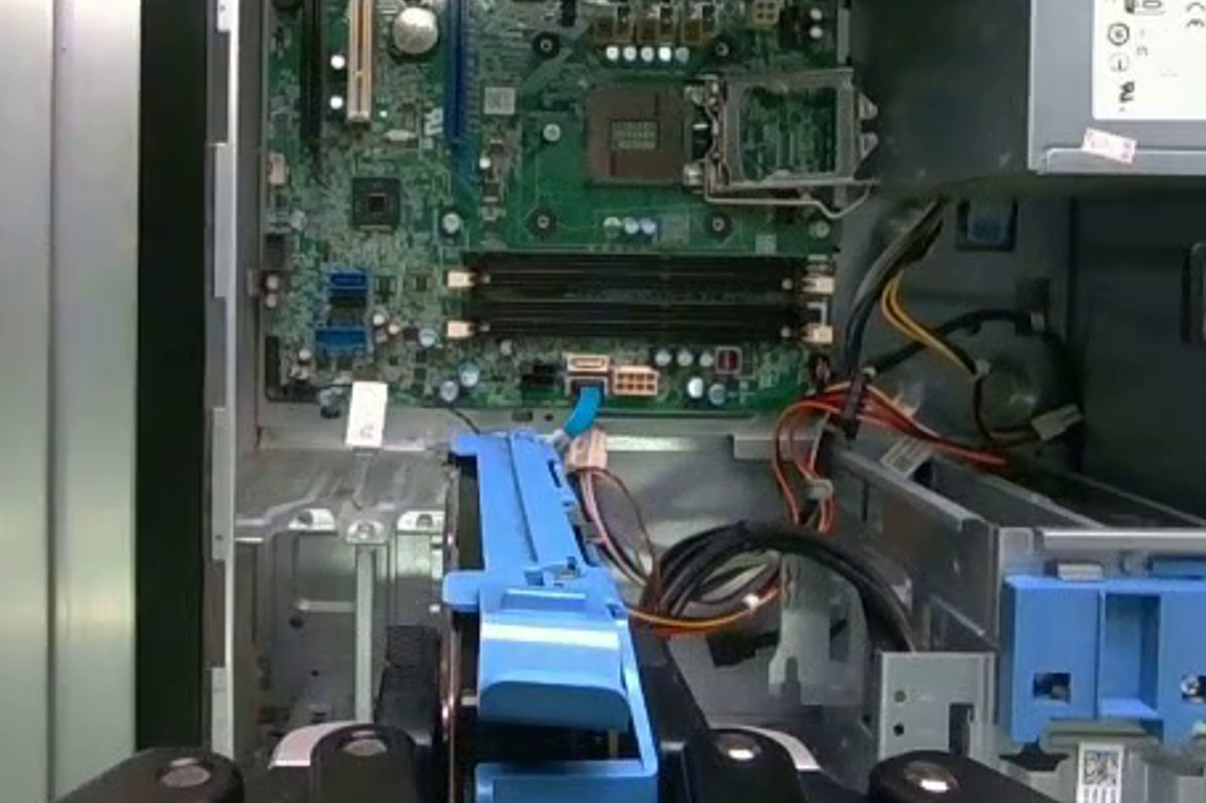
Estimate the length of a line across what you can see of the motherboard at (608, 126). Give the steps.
Actual size ≈ 24.5 cm
Edges: (267, 119), (858, 132)
Size in pixels = √((858 - 267)² + (132 - 119)²) = 591 px
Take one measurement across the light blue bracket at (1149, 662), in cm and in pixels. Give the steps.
Actual size ≈ 4.3 cm
Edges: (1149, 579), (1149, 727)
Size in pixels = 727 - 579 = 148 px
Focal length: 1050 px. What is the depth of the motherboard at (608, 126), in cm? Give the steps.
Depth = focal length · actual size / size in pixels = 1050 · 24.5 / 591 = 43.5 cm
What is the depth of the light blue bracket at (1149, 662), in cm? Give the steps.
Depth = focal length · actual size / size in pixels = 1050 · 4.3 / 148 = 30.5 cm
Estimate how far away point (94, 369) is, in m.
0.47
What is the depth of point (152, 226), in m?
0.29
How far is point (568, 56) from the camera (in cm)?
44.7
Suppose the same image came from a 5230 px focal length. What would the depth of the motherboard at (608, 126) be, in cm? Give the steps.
Depth = focal length · actual size / size in pixels = 5230 · 24.5 / 591 = 216.8 cm
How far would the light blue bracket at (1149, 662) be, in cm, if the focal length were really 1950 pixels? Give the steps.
Depth = focal length · actual size / size in pixels = 1950 · 4.3 / 148 = 56.7 cm
